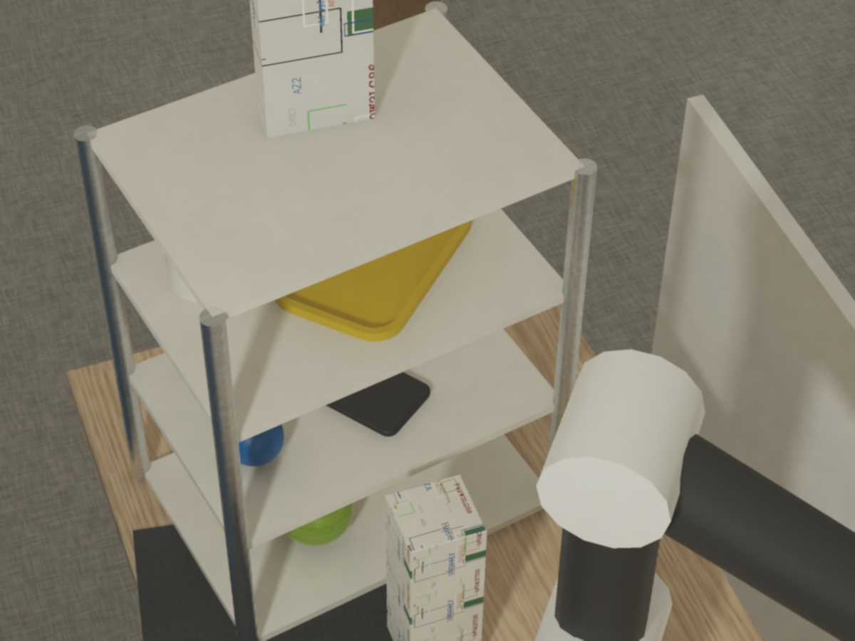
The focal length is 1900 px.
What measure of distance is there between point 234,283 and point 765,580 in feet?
1.589

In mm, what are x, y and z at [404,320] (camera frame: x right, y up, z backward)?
(-21, 0, -1706)

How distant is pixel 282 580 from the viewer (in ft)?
6.224

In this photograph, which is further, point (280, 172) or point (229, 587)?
point (229, 587)

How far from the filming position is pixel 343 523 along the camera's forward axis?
1.893 m

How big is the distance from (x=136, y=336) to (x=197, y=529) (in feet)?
3.842

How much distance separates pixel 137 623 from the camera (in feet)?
8.849

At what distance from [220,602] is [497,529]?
0.291 metres

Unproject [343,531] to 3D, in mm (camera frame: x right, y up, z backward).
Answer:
(-84, -211, -1904)

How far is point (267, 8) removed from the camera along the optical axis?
1551 millimetres

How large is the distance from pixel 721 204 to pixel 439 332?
0.575 meters

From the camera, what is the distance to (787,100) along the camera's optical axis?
11.419ft

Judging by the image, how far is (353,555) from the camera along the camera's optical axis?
191.9cm

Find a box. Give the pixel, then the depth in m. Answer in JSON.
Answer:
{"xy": [434, 563], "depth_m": 1.699}

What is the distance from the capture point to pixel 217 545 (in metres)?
1.926

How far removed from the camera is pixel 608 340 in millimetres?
3072

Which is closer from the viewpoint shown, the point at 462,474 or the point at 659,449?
the point at 659,449

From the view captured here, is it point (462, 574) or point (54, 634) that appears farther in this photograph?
point (54, 634)
